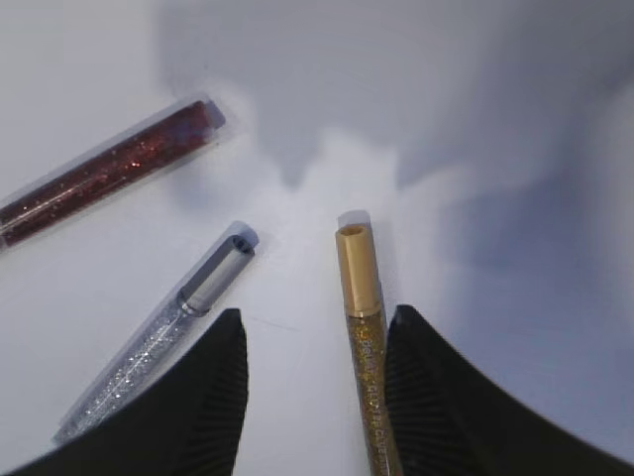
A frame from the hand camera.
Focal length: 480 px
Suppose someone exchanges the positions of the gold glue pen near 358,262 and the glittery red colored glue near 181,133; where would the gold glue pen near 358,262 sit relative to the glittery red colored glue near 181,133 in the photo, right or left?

left

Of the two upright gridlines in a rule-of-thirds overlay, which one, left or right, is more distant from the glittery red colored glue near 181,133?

right

